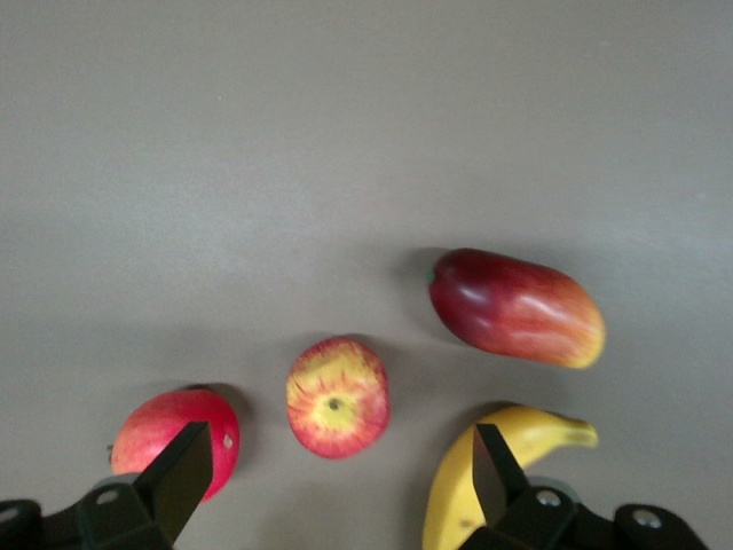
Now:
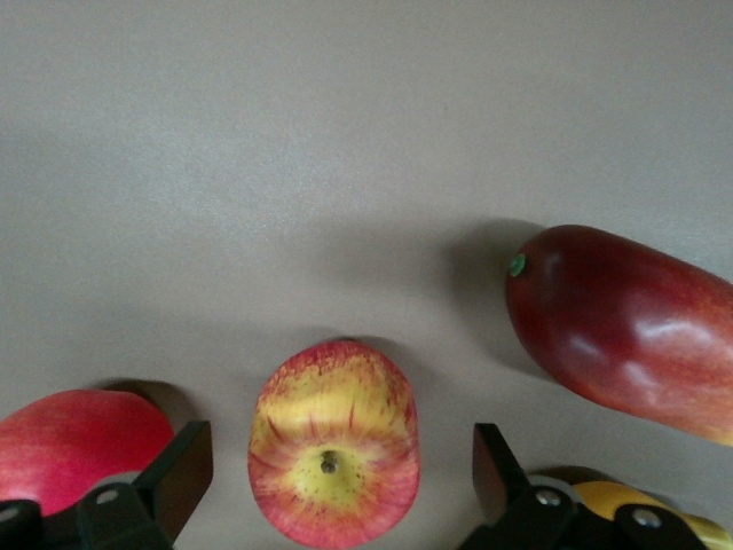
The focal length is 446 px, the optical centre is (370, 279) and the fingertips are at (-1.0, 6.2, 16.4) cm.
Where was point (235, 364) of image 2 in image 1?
[268, 365]
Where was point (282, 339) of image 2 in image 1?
[296, 343]
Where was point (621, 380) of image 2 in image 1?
[499, 336]
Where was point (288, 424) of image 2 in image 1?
[307, 384]
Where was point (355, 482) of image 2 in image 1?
[350, 414]
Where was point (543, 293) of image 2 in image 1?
[448, 292]
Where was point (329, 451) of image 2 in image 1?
[333, 398]
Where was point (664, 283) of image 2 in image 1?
[510, 276]
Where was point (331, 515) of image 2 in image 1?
[339, 435]
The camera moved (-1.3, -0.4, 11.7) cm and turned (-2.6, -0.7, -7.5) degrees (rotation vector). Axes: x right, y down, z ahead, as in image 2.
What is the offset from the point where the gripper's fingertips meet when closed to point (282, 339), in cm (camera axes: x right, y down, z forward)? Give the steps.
In image 1: (296, 343)
Lens distortion: small
Without the rotation = (296, 343) rotated by (2.6, 0.7, 7.5) degrees = (296, 313)
Disparity in y = 313 - 339 = -26 px
Pixels from centre = 313 - 279 = 34 px
Depth = (focal length * move down - pixels from centre * move ahead) / disparity = (446 * (-0.4) - 34 * 11.7) / (-26) = (-178.4 - 397.8) / (-26) = -576.2 / (-26) = 22.2 cm
Right of the camera = (x - centre x) * depth / focal length = (282 - 370) * 22.2 / 446 = -4.4 cm
Down from the camera = (y - centre y) * depth / focal length = (339 - 279) * 22.2 / 446 = 3.0 cm
Offset = (right, down, depth) - fingertips = (-4.4, 3.0, 22.2) - (-1.0, 6.2, 16.4) = (-3.4, -3.2, 5.8) cm
Between the fingers? no
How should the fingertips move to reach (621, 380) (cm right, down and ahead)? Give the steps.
In image 1: (499, 336)
Lens distortion: small
Without the rotation = (499, 336) rotated by (2.6, 0.7, 7.5) degrees = (497, 332)
Disparity in x = 497 - 621 = -124 px
Pixels from centre = 497 - 370 = 127 px
Depth = (focal length * move right - pixels from centre * move ahead) / disparity = (446 * (-1.3) - 127 * 11.7) / (-124) = (-579.8 - 1485.9) / (-124) = -2065.7 / (-124) = 16.7 cm
Right of the camera = (x - centre x) * depth / focal length = (621 - 370) * 16.7 / 446 = 9.4 cm
Down from the camera = (y - centre y) * depth / focal length = (380 - 279) * 16.7 / 446 = 3.8 cm
Offset = (right, down, depth) - fingertips = (9.4, 3.8, 16.7) - (-1.0, 6.2, 16.4) = (10.4, -2.4, 0.3) cm
Between the fingers? no
